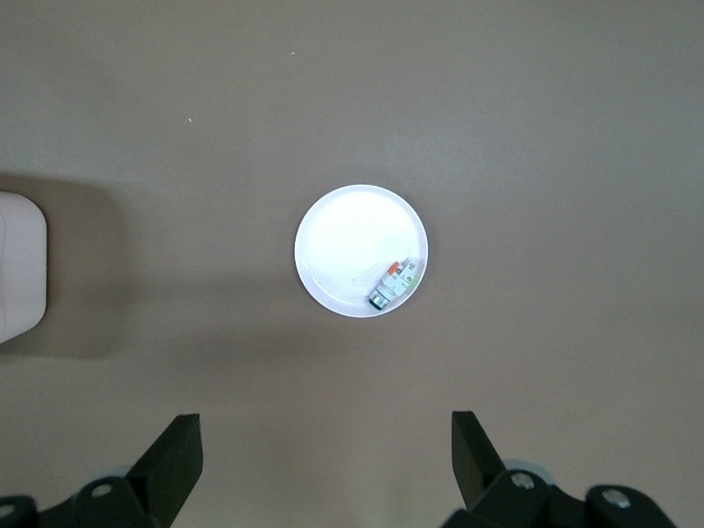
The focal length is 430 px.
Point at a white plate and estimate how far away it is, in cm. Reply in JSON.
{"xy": [360, 228], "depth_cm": 60.1}
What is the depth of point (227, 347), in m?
0.623
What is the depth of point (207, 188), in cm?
59.5
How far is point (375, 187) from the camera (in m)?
0.583
